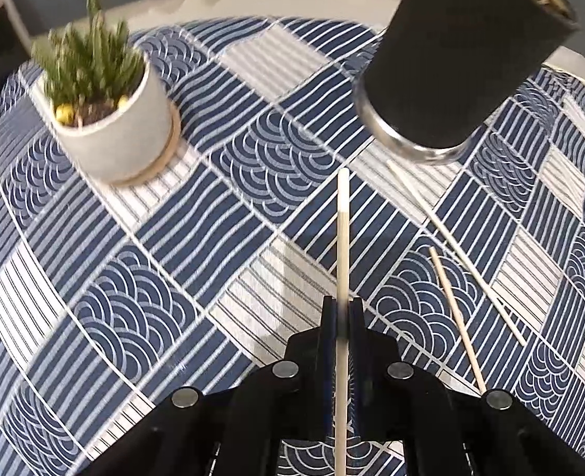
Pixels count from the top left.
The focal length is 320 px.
Nearer to camera: pixel (x=97, y=66), or the blue-and-white patterned tablecloth at pixel (x=157, y=264)? If something is missing from the image, reply "null". -> Pixel (x=97, y=66), I think.
Is the pale wooden chopstick at pixel (x=342, y=232) set back farther from the camera than pixel (x=324, y=406)? Reply YES or NO. If something is missing from the image, reply "null". -> YES
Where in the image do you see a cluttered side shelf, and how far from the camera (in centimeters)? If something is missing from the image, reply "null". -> null
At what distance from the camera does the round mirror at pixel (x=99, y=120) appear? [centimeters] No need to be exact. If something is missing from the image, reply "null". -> null
From where this photo was taken, how far away is the white pot? [centimeters] No need to be exact. If something is missing from the image, reply "null". -> 15 cm from the camera.
From this vantage point, how far off is the black cup at pixel (x=460, y=44)? [centimeters] No need to be exact. If something is missing from the image, reply "null". -> Maybe 14 cm.
